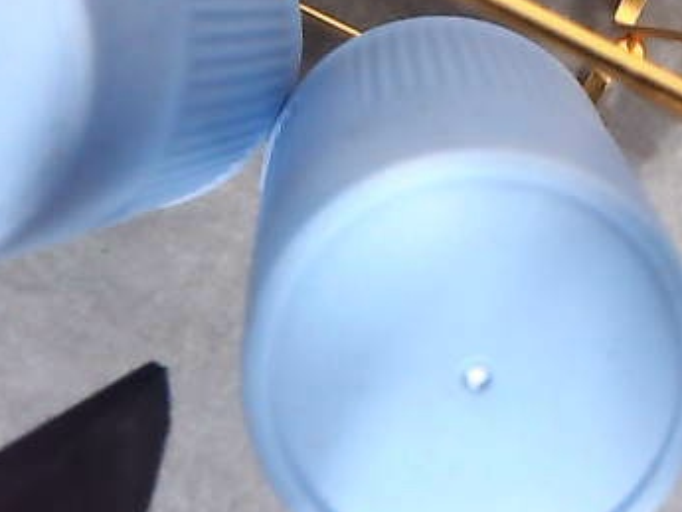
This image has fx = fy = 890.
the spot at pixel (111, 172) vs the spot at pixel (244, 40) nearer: The spot at pixel (111, 172).
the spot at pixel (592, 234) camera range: 0.099 m.
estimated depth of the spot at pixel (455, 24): 0.134 m.
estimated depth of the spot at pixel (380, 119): 0.111 m.
